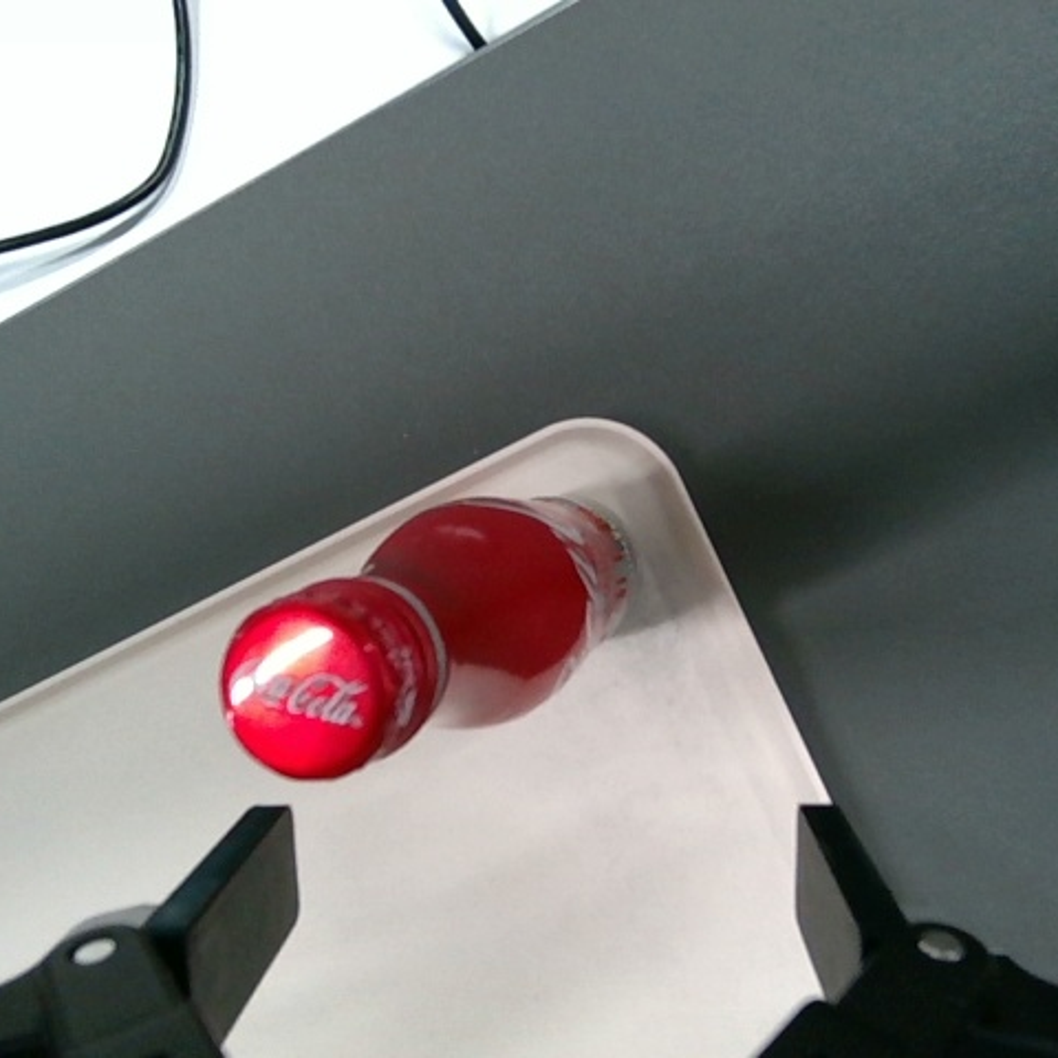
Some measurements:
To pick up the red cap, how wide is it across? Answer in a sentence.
It's about 1.3in across.
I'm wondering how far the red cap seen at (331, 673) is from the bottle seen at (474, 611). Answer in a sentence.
My estimate is 1.7in.
